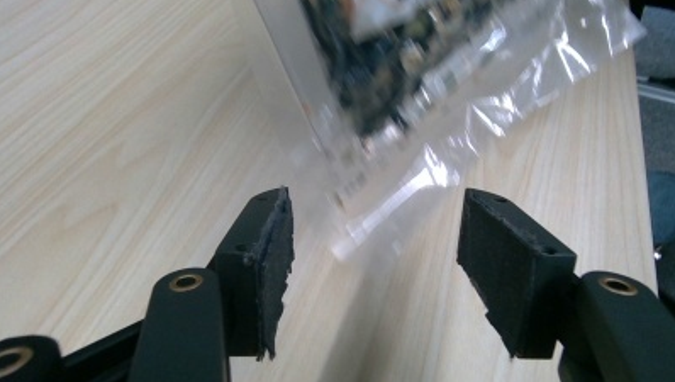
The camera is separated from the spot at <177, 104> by 21.0 cm.
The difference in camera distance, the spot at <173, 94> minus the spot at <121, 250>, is 5.4 cm.
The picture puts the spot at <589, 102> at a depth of 21.0 cm.
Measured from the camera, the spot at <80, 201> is 17.5 cm away.
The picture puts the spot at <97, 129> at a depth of 19.9 cm.
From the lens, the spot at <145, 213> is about 17.1 cm away.
